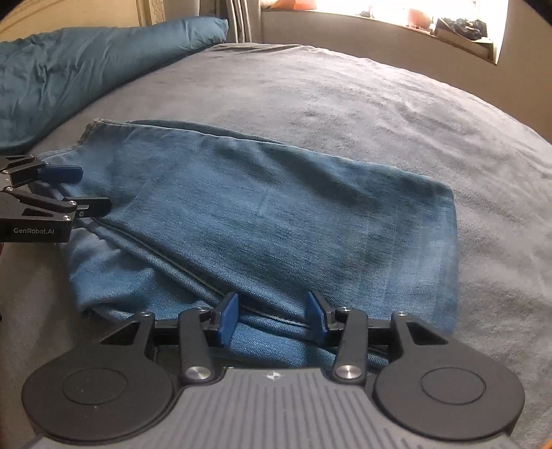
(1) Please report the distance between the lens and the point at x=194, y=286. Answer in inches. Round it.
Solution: Roughly 6 in.
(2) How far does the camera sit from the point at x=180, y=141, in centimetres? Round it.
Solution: Maybe 24 cm.
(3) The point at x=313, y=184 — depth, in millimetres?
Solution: I'd say 212 mm.
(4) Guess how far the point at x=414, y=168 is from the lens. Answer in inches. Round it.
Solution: It's roughly 10 in from the lens.
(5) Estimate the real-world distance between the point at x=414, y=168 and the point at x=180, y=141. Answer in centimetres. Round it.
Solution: roughly 26 cm
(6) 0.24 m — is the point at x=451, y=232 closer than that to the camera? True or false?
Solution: True
